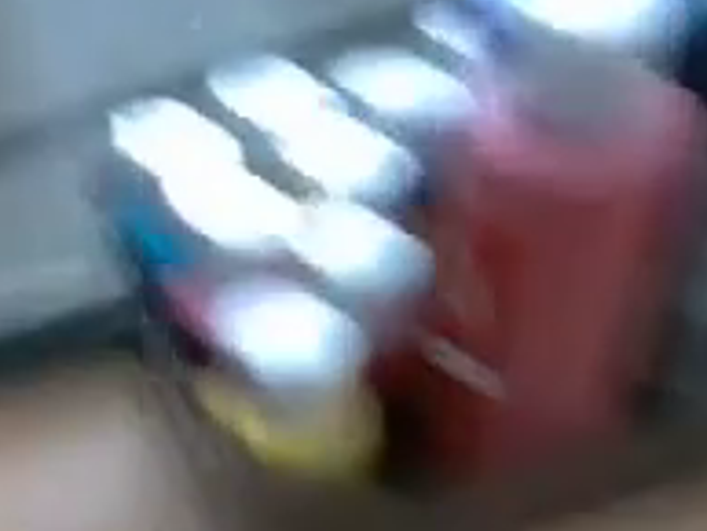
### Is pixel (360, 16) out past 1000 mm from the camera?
Yes

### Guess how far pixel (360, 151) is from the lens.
Around 342 mm

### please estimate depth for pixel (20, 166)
Around 1832 mm

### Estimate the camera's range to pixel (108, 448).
Around 393 mm

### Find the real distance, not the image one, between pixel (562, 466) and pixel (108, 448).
Around 147 mm

